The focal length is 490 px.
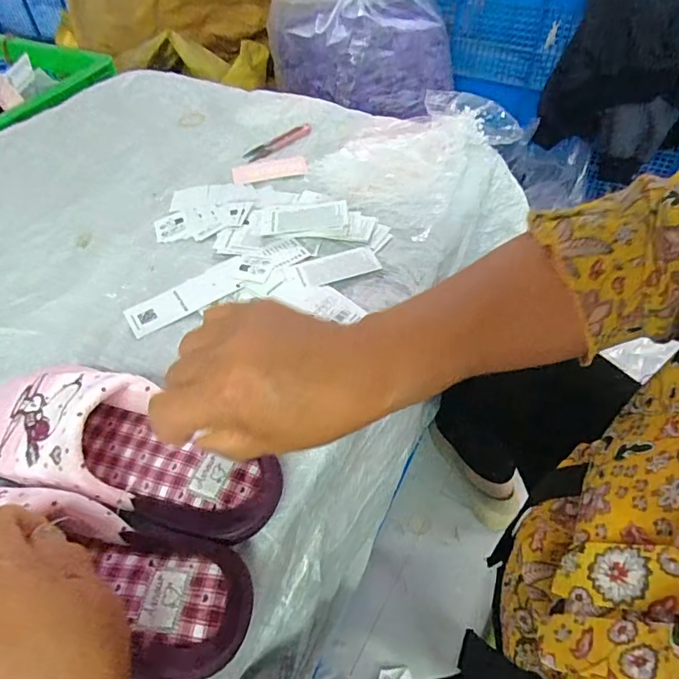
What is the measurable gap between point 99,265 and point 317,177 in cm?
26.0

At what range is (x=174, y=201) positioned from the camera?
1.919 ft

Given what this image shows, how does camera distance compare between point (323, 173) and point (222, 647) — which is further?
point (323, 173)

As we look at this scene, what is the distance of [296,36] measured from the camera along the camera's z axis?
1012mm

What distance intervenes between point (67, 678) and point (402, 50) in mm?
1144

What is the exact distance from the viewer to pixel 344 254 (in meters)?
0.506

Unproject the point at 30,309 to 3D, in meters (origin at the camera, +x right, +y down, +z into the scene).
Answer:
(-0.298, -0.029, 0.471)

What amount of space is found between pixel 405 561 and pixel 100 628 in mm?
681

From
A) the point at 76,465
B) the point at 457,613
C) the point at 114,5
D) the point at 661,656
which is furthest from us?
the point at 114,5

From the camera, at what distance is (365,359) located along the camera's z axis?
26.4cm

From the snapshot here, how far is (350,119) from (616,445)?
570mm

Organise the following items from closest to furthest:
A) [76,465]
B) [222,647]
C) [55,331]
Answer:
[222,647], [76,465], [55,331]

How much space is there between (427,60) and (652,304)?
3.207 ft

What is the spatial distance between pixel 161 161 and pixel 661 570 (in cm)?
65.4

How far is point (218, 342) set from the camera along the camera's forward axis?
10.29 inches

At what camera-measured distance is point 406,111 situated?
42.60 inches

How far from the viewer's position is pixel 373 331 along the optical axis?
282mm

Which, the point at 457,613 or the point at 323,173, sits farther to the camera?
the point at 457,613

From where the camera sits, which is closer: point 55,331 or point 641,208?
point 641,208

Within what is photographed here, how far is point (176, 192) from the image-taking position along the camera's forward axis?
0.595 m

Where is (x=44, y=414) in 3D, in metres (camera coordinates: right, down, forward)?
(-0.203, 0.051, 0.335)

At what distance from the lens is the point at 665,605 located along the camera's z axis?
0.207 m

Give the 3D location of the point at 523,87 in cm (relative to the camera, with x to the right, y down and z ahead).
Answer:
(45.7, -62.8, 121.4)
